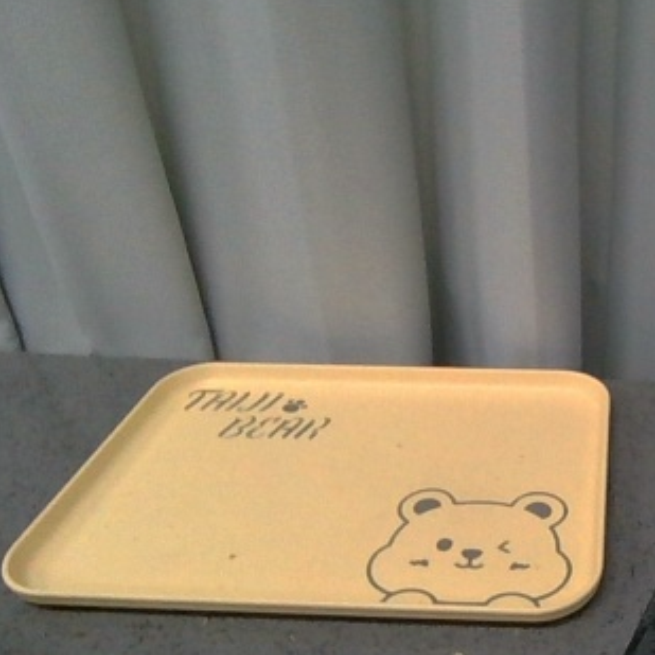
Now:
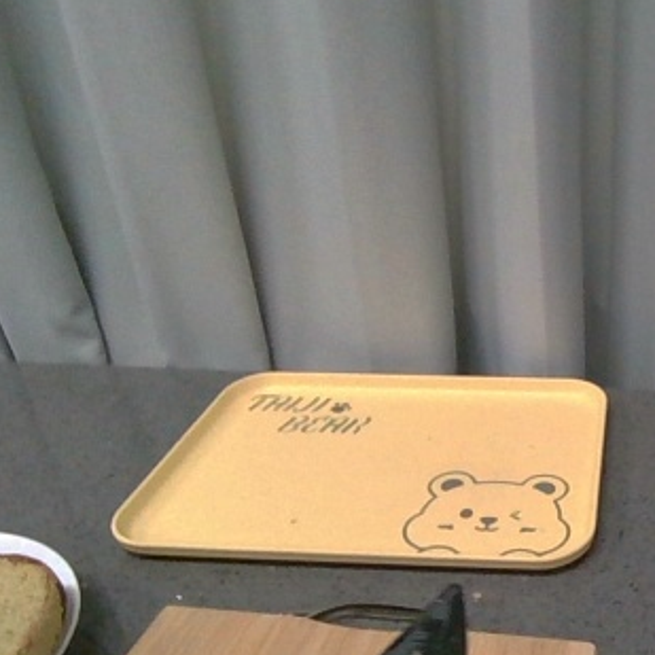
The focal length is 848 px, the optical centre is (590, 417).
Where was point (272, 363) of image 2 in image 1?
[215, 350]
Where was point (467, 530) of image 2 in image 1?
[445, 568]
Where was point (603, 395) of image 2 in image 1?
[604, 391]
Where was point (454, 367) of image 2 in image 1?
[429, 356]
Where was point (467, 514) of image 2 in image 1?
[445, 545]
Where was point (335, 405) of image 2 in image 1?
[288, 403]
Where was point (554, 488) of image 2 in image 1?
[550, 510]
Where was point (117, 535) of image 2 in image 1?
[9, 580]
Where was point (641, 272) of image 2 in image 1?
[648, 245]
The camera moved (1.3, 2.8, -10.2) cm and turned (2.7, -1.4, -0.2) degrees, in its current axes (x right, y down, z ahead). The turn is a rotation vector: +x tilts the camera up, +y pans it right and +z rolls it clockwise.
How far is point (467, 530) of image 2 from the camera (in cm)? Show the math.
Match in image 1: (445, 568)
Lens distortion: small
With the camera's turn undone = (445, 568) rotated by (-2.7, 1.4, 0.2) degrees = (464, 608)
Parallax in y = 608 − 530 = 78 px
Pixels from centre = 608 − 417 = 191 px
Depth = (focal length × move down − pixels from centre × move ahead) ÷ parallax = (848 × 2.8 − 191 × (-10.2)) ÷ 78 = (2374.4 − (-1948.2)) ÷ 78 = 4322.6 ÷ 78 = 55.4 cm
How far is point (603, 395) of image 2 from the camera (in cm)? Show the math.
Match in image 1: (604, 391)
Lens distortion: small
With the camera's turn undone = (604, 391) rotated by (-2.7, 1.4, 0.2) degrees = (625, 431)
Parallax in y = 431 − 395 = 36 px
Pixels from centre = 431 − 417 = 14 px
Depth = (focal length × move down − pixels from centre × move ahead) ÷ parallax = (848 × 2.8 − 14 × (-10.2)) ÷ 36 = (2374.4 − (-142.8)) ÷ 36 = 2517.2 ÷ 36 = 69.9 cm
